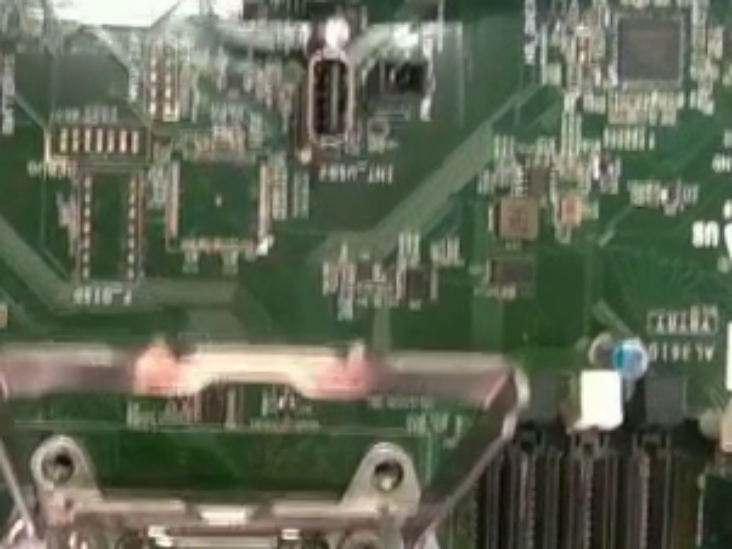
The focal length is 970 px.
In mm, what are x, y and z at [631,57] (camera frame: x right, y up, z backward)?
(45, 37, -179)

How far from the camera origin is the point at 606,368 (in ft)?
0.575

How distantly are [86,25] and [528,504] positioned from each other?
0.363ft

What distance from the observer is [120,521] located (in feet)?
0.512

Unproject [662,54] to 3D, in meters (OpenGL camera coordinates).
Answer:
(0.050, 0.038, -0.180)

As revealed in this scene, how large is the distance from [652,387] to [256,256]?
66mm

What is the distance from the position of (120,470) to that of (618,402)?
81mm

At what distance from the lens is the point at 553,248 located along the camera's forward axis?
175 mm

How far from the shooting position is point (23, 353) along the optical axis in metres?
0.156

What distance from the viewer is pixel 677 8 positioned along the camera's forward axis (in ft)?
0.595

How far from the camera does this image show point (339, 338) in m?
0.167

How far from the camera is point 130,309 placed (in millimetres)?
159

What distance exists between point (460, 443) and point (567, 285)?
0.108ft

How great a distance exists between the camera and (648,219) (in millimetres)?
178
